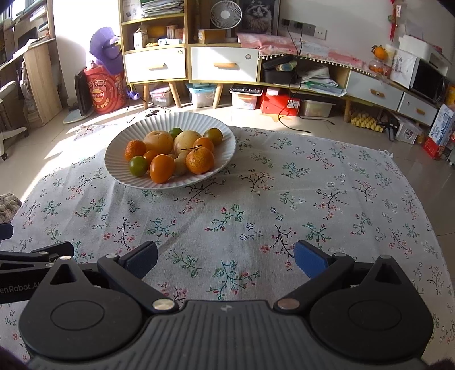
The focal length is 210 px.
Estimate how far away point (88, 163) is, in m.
0.330
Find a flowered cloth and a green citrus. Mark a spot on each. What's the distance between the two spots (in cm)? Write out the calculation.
Flowered cloth: pixel (284, 205), depth ~ 28.5 cm
Green citrus: pixel (138, 166), depth ~ 26.8 cm
Gap in the image plane ~ 20.6 cm
Depth gap = 28.5 - 26.8 = 1.7 cm
Straight-line distance = sqrt(gap in the image plane**2 + depth gap**2) = sqrt(20.6**2 + 1.7**2) = 20.7 cm
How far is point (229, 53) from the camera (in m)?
0.926
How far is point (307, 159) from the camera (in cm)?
36.1
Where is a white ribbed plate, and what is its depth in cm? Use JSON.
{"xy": [119, 159], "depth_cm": 29.9}
